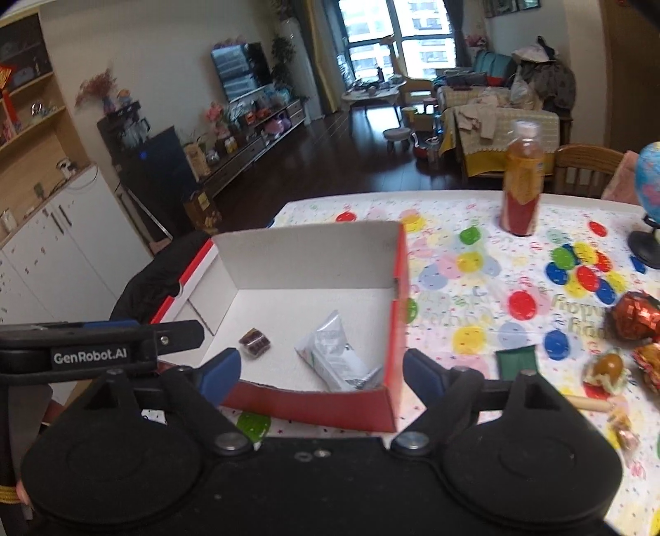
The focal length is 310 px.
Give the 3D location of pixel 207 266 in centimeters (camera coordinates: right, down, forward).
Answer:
(-16.5, -2.0, 41.9)

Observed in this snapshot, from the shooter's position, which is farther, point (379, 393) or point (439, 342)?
point (439, 342)

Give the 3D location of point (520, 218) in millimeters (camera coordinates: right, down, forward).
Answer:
(313, -98, 407)

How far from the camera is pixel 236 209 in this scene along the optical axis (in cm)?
250.8

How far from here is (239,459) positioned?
0.05 metres

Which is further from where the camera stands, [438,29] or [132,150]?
[438,29]

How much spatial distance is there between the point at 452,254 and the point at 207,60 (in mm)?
3418

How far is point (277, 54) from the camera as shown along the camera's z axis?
3456 mm

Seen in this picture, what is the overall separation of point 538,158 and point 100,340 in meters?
0.51

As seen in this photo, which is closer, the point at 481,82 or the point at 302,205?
the point at 302,205

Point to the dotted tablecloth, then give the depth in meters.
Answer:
(466,264), 0.416 meters

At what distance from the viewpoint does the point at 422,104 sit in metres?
3.60

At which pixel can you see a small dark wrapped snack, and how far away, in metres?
(255, 342), 0.376 metres

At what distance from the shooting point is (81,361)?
0.313 ft

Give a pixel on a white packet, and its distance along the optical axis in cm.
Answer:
(336, 356), 33.8 cm

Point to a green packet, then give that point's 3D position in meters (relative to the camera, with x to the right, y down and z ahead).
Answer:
(517,363), at (0.212, 0.090, 0.278)

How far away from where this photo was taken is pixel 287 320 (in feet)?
1.40

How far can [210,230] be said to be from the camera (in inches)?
89.25

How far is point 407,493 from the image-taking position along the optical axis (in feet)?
0.14

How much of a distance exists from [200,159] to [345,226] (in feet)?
7.89

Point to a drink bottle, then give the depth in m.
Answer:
(522, 181), 0.370 m

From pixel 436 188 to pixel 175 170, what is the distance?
192.0 centimetres
